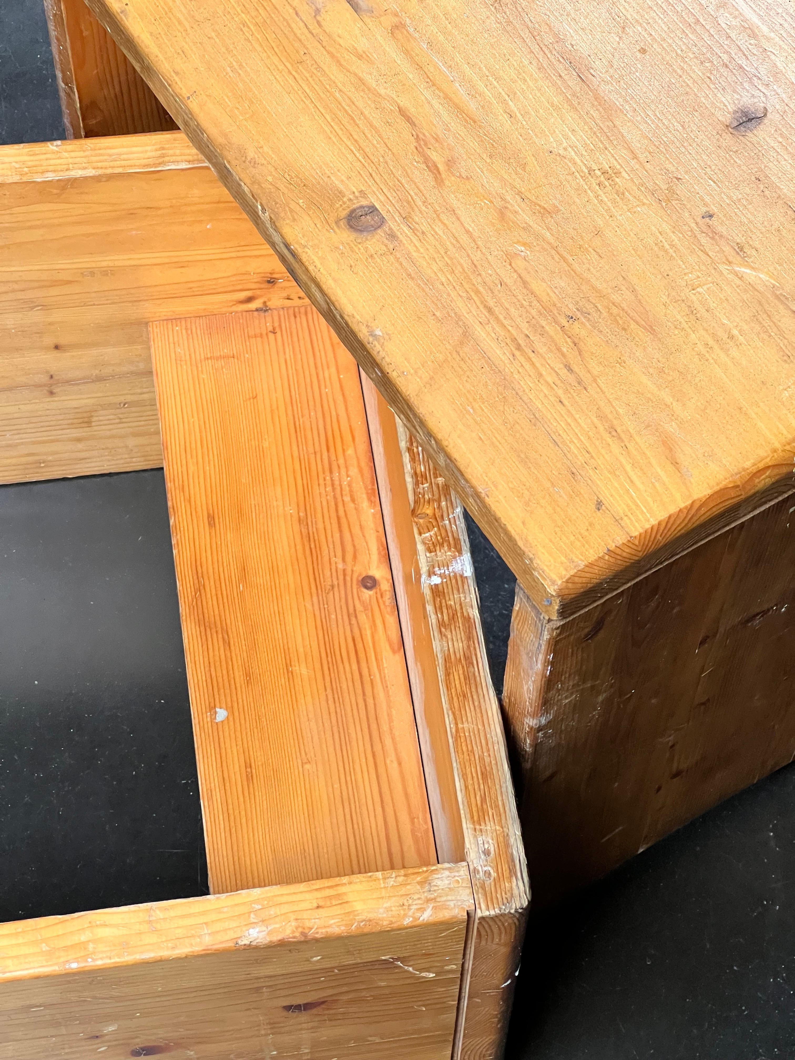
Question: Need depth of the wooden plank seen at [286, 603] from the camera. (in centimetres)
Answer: 96.9 cm

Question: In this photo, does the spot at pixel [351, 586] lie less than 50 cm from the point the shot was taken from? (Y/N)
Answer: N

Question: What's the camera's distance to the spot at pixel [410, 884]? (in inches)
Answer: 30.2 in

